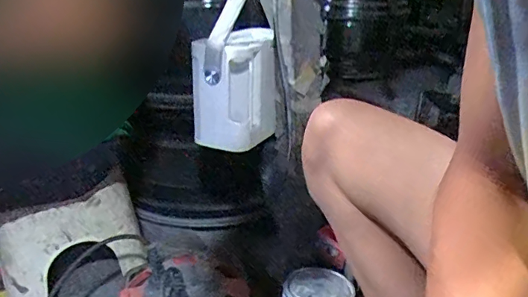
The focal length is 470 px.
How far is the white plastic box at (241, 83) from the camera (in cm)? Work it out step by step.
Endpoints: (235, 30), (235, 152)
True size ≈ 18.6 cm
Apparent size = 152 - 30 = 122 px
Depth = focal length * true size / apparent size = 470 * 18.6 / 122 = 71.7 cm
